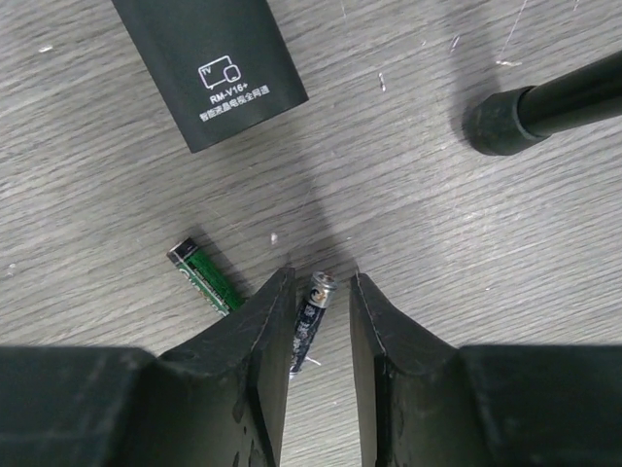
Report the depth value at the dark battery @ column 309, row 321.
0.147 meters or so.

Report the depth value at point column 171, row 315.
0.158 meters or so.

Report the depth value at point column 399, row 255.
0.150 meters or so.

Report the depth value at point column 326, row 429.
0.173 meters or so.

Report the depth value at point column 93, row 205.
0.146 meters or so.

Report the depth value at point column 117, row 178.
0.143 meters or so.

